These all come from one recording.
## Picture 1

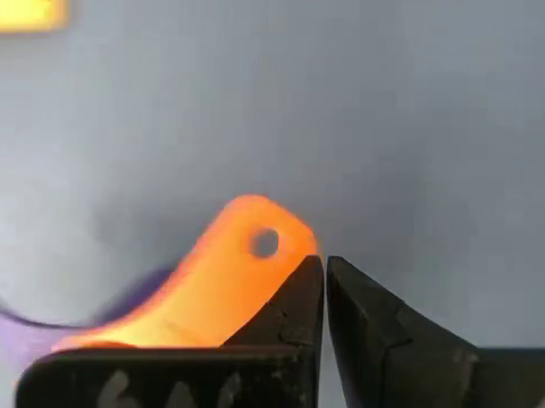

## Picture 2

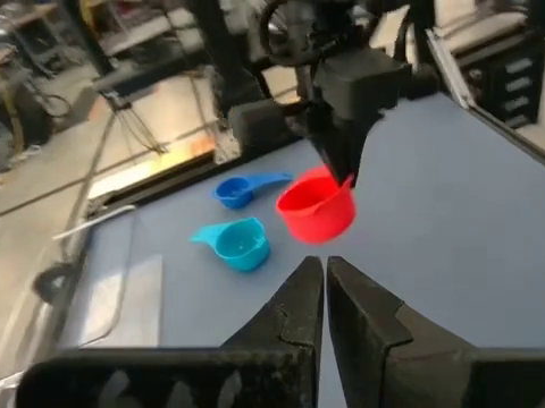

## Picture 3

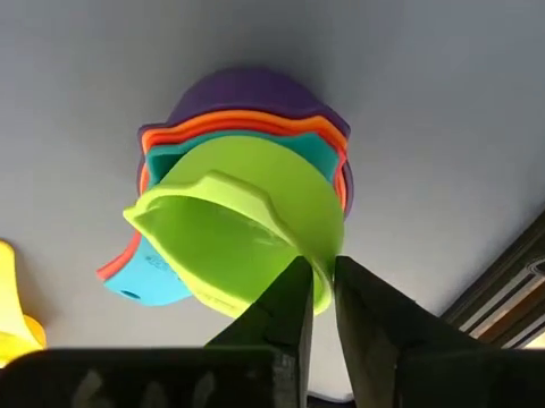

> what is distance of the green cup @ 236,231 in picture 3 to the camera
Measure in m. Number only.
0.143
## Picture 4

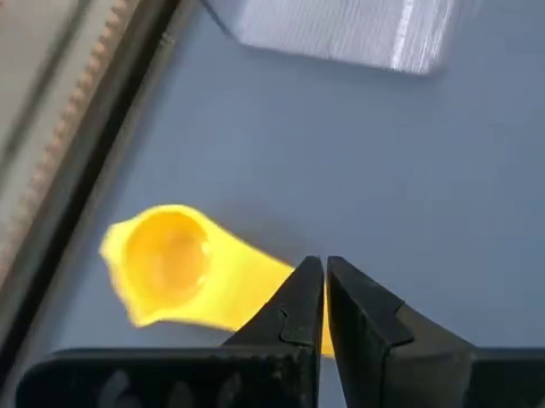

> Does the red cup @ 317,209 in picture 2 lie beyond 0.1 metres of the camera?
Yes
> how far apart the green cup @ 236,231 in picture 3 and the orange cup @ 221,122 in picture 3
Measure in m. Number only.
0.042
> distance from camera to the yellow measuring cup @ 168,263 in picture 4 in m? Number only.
0.185
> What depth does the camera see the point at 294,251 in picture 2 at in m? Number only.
0.514
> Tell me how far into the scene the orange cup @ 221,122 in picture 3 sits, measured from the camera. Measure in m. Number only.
0.125
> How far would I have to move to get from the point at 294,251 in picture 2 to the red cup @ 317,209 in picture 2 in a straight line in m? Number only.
0.196
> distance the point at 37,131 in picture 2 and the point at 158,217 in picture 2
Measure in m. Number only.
4.287
